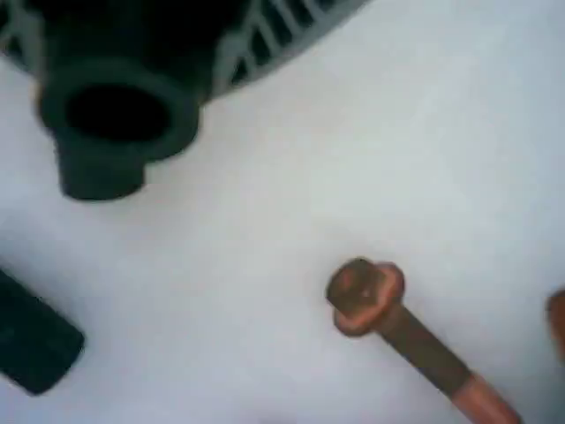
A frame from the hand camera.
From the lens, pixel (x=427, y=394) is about 17.1cm away.
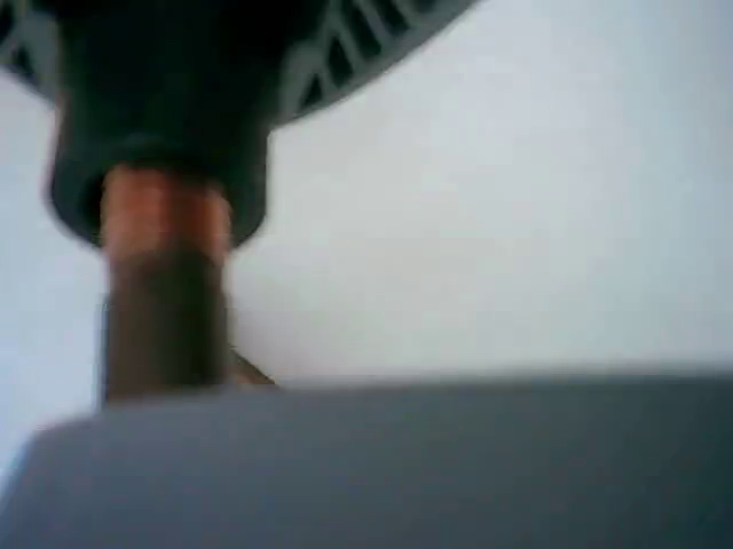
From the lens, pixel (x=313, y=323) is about 24.7cm away.
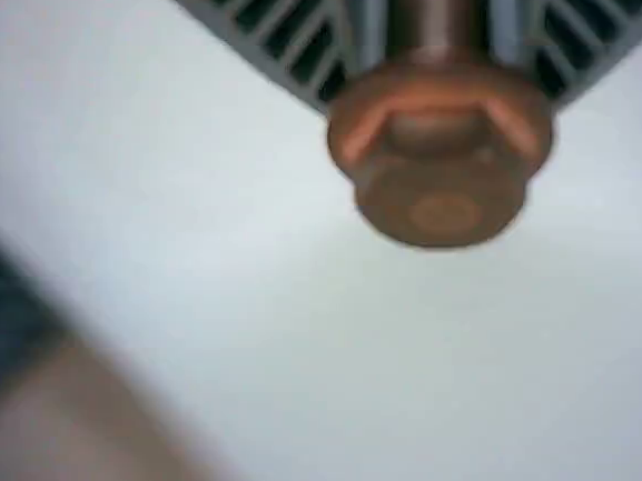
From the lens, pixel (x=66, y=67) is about 12.7cm away.
